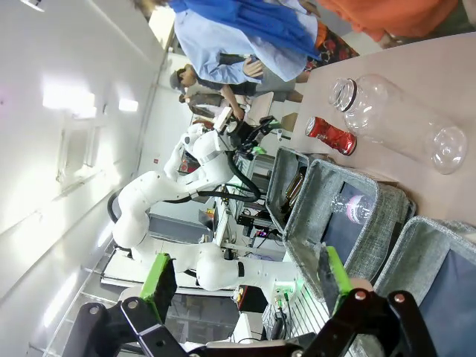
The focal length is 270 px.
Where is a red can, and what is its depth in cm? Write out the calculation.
Pixel: (341, 140)
Edges: (326, 144), (335, 127)
Size in pixels = sqrt((335 - 326)**2 + (144 - 127)**2) = 19 px
True size ~ 4.5 cm
Depth = focal length * true size / size in pixels = 270 * 4.5 / 19 = 63.9 cm
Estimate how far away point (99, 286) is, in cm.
340.8
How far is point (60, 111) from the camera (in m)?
2.412
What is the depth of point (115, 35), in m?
3.085
